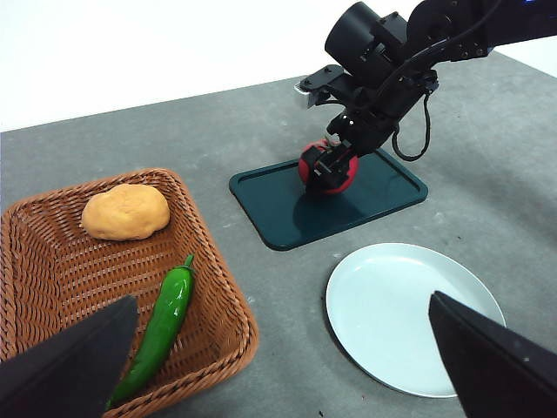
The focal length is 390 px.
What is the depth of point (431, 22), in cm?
36.3
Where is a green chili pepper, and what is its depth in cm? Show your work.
Position in the image: (166, 318)
Opposite edges: (131, 396), (193, 255)
Span in the image = √((193 - 131)² + (396 - 255)²) = 154 px
Physical span ≈ 15.0 cm
Distance from the camera = focal length · physical span / span in the image = 390 · 15.0 / 154 = 38.0 cm
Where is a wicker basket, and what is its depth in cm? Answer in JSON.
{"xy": [35, 262], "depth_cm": 41.9}
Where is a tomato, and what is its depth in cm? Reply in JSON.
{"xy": [352, 170], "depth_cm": 54.2}
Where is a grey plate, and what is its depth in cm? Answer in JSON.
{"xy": [400, 314], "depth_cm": 43.1}
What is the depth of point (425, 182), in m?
0.61
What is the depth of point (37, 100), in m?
0.66
